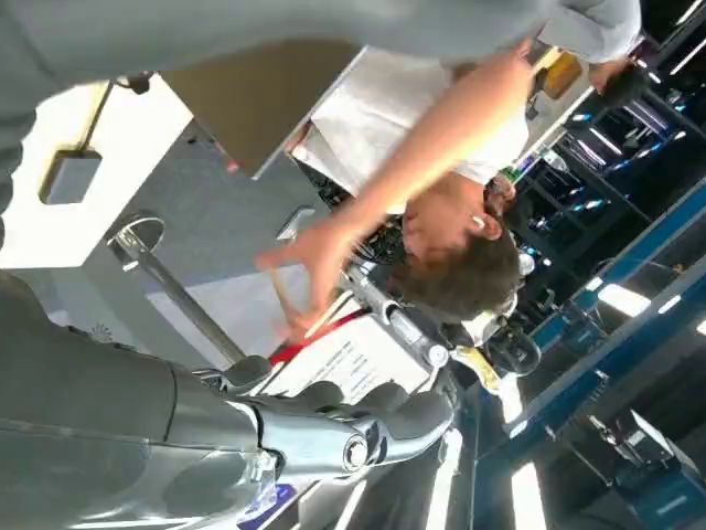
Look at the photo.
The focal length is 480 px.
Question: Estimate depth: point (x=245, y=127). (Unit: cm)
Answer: 32.9 centimeters.

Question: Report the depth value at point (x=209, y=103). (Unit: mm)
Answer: 345 millimeters.

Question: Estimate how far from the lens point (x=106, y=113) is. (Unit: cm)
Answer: 50.3 centimeters.

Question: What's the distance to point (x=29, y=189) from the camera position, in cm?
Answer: 49.6 centimeters.

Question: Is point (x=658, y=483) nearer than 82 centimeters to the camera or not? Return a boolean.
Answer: False

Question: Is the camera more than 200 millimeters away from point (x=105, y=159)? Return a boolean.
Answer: True

